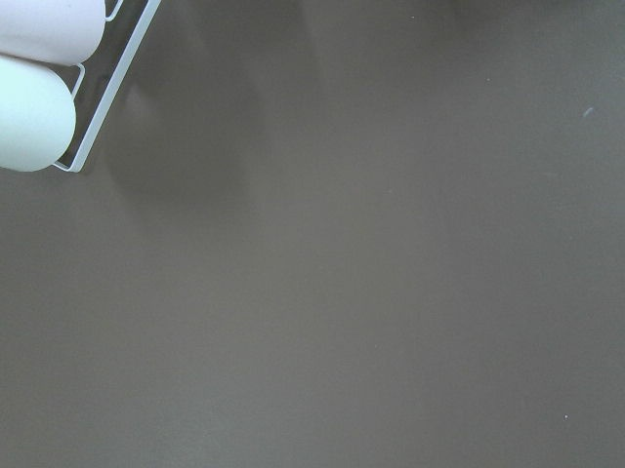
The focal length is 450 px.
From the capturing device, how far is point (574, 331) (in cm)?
37.2

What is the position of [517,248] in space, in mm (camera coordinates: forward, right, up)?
(372, 167, -9)

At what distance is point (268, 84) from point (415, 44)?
0.125m

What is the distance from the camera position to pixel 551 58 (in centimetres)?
36.0

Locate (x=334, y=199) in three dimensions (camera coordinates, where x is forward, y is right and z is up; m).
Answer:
(0.382, 0.018, 0.031)

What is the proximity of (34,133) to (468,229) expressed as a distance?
0.323m

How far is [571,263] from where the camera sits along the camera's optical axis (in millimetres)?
369

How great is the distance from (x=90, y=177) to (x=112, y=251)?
67mm

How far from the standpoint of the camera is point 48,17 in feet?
0.896

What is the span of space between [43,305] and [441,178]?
0.369 metres

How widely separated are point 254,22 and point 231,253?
19.5 cm

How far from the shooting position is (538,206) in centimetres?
36.8

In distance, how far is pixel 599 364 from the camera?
37.2 cm

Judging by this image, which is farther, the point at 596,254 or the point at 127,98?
the point at 127,98

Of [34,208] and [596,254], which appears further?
[34,208]

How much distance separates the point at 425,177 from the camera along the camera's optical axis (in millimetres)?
374

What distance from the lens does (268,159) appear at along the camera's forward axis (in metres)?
0.385

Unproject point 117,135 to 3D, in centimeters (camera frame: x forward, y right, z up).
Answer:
(39.4, -16.9, 8.8)

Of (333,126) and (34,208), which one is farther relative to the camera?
(34,208)

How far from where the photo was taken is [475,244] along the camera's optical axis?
375 millimetres

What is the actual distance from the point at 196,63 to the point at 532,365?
0.378 metres
